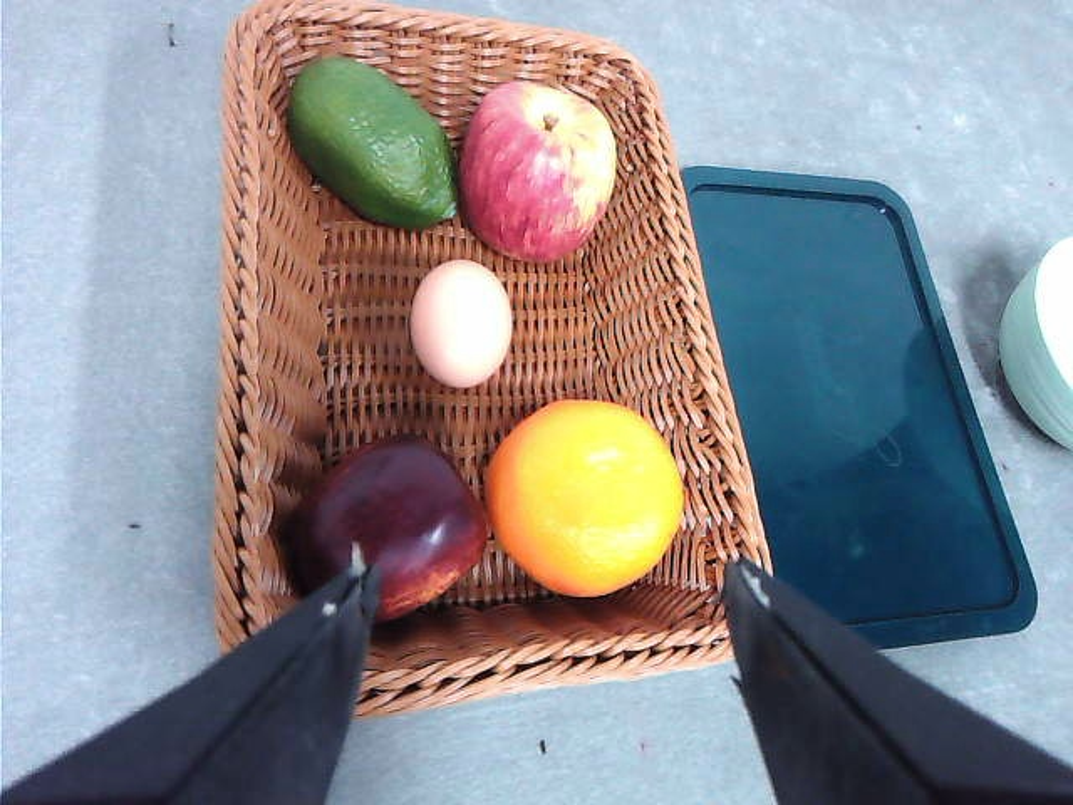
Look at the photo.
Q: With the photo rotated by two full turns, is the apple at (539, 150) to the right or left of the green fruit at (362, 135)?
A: right
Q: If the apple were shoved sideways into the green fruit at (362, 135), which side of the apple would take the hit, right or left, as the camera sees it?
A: left
